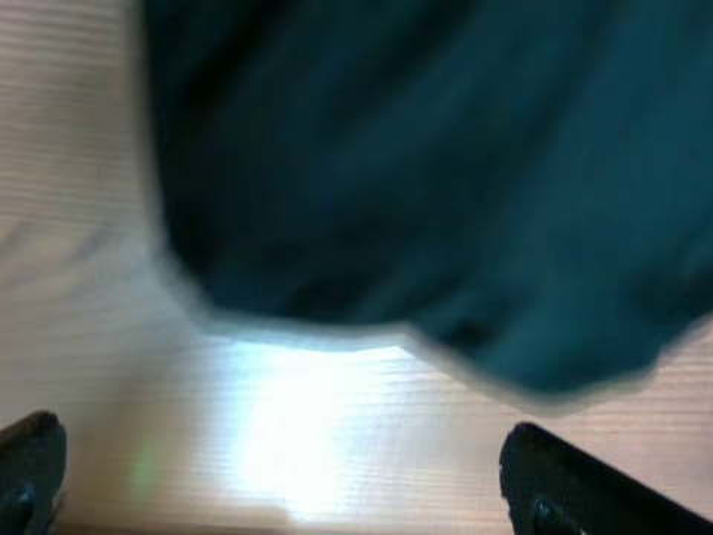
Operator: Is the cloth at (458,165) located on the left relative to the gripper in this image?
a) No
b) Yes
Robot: a
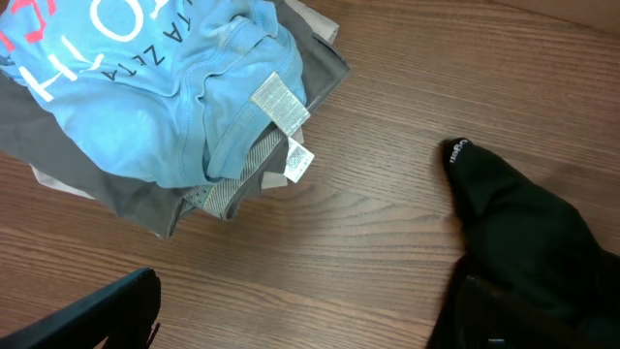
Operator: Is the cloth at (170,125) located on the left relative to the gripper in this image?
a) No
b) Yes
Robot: b
